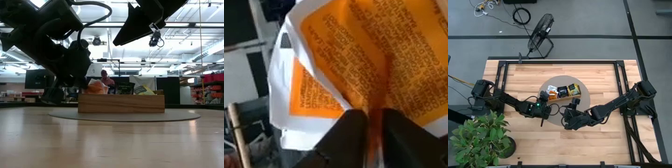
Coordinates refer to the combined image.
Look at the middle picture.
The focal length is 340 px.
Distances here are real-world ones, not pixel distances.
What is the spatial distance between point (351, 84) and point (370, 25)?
0.021 metres

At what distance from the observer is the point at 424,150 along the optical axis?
0.245 feet

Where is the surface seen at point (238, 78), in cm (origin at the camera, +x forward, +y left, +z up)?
(455.2, 131.0, 7.4)

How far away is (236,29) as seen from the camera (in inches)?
182.54

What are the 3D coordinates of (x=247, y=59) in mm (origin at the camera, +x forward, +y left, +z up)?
(4626, 1221, 346)

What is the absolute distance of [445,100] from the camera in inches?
4.19

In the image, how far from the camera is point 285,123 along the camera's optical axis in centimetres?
12.8

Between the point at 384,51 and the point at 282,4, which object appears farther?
the point at 282,4

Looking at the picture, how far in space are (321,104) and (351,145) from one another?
0.143 feet

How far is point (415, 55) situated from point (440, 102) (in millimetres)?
17

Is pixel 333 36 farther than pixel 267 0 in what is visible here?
No

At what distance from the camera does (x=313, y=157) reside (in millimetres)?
73

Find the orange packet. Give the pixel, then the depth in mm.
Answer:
(382,55), 108 mm

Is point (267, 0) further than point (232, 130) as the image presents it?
No

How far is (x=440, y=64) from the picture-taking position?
0.348 feet

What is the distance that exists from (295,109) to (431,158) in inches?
2.53

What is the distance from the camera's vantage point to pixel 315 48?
0.107 meters

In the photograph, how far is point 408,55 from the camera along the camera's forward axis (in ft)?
0.353
